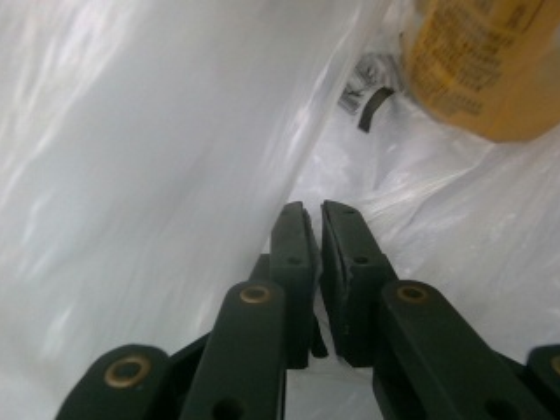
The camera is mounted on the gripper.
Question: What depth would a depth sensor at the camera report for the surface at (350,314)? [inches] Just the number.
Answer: 3.1

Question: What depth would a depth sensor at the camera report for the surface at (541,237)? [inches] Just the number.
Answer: 4.5

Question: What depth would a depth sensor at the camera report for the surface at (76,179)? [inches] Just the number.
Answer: 6.5

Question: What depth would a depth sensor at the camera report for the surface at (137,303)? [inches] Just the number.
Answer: 5.8

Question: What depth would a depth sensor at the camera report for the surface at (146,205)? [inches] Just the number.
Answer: 6.3

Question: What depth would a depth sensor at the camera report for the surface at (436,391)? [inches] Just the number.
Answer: 2.0

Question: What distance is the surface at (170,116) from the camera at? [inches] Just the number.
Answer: 6.6

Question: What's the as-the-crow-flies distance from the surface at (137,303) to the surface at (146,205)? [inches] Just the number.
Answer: 1.6

